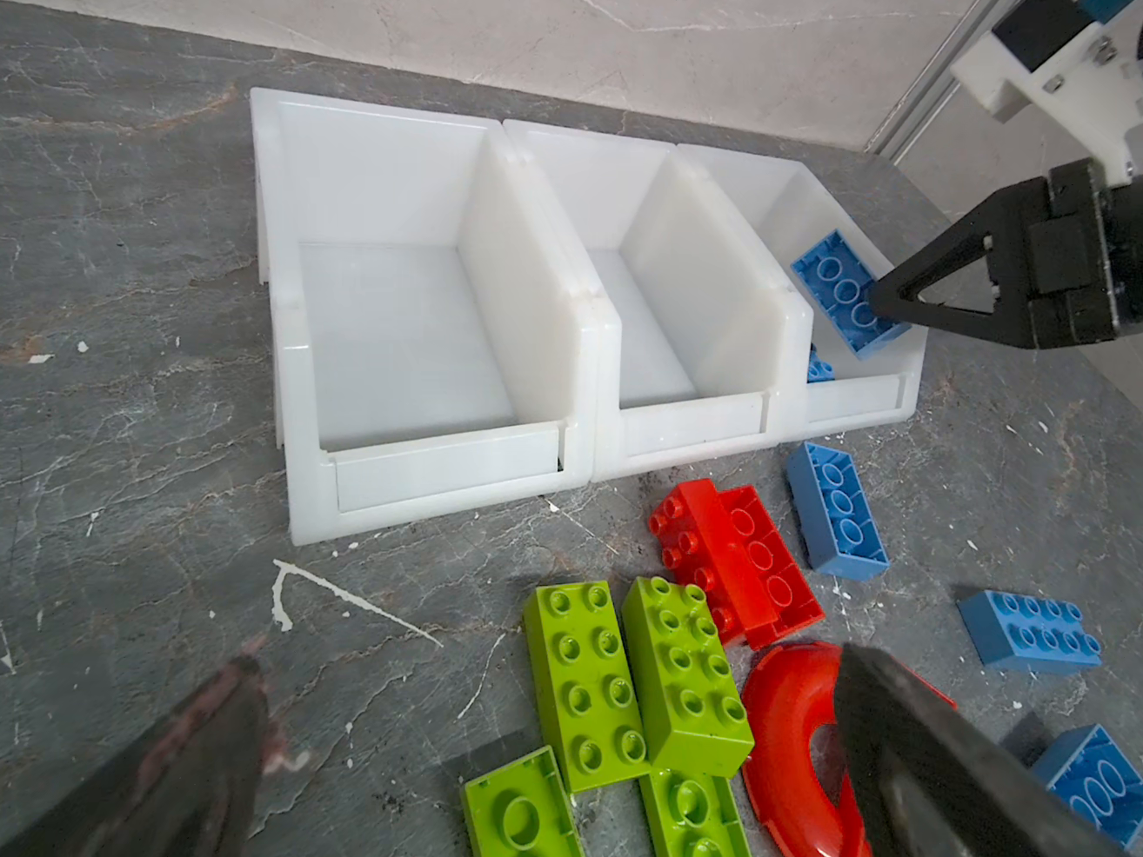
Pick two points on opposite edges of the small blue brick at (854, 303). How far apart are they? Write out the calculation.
Actual size ≈ 6.7 cm
Edges: (814, 246), (883, 343)
Size in the image = √((883 − 814)² + (343 − 246)²) = 119 px
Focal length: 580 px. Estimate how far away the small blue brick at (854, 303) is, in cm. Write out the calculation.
Distance from the camera = focal length × actual size / size in the image = 580 × 6.7 / 119 = 32.7 cm
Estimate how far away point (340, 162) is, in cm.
28.8
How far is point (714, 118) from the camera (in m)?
0.667
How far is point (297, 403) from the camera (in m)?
0.190
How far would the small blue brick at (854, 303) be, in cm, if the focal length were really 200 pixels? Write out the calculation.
Distance from the camera = focal length × actual size / size in the image = 200 × 6.7 / 119 = 11.3 cm
